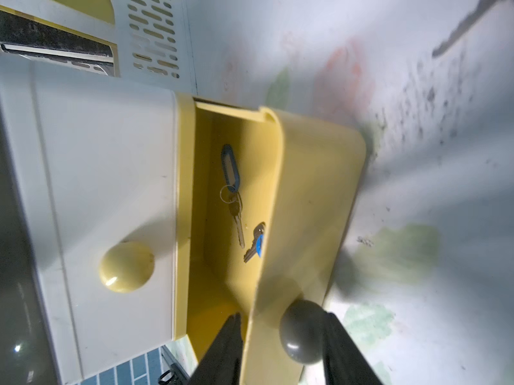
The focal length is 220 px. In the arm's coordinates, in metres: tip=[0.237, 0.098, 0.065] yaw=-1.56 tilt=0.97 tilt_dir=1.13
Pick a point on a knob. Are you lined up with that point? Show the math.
Knob: pixel (301, 333)
Spot straight below the gripper: (318, 303)
Error right in the image ≈ 0.000 m
Error up in the image ≈ -0.010 m
Image right, in the arm's axes = (cos(yaw), sin(yaw)) = (cos(-1.56), sin(-1.56)) = (0.011, -1.000)
Image up, in the arm's axes = (-sin(yaw), cos(yaw)) = (1.000, 0.011)
Move = error right * image right + error up * image up = 0.000 * (0.011, -1.000) + (-0.010) * (1.000, 0.011) = (-0.010, 0.000) m
Goal = tip + move = (0.237, 0.098) + (-0.010, 0.000) = (0.227, 0.098) m
Distance to move = sqrt((-0.010)^2 + 0.000^2) = 0.010 m
Lined up (within 0.02 m)? 0.010 < 0.02, so yes
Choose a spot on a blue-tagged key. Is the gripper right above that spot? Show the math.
Blue-tagged key: pixel (231, 174)
Spot straight below the gripper: (318, 303)
Error right in the image ≈ -0.138 m
Error up in the image ≈ 0.062 m
Image right, in the arm's axes = (cos(yaw), sin(yaw)) = (cos(-1.56), sin(-1.56)) = (0.011, -1.000)
Image up, in the arm's axes = (-sin(yaw), cos(yaw)) = (1.000, 0.011)
Move = error right * image right + error up * image up = -0.138 * (0.011, -1.000) + 0.062 * (1.000, 0.011) = (0.060, 0.139) m
Goal = tip + move = (0.237, 0.098) + (0.060, 0.139) = (0.297, 0.237) m
Distance to move = sqrt(0.060^2 + 0.139^2) = 0.151 m
Lined up (within 0.02 m)? 0.151 >= 0.02, so no
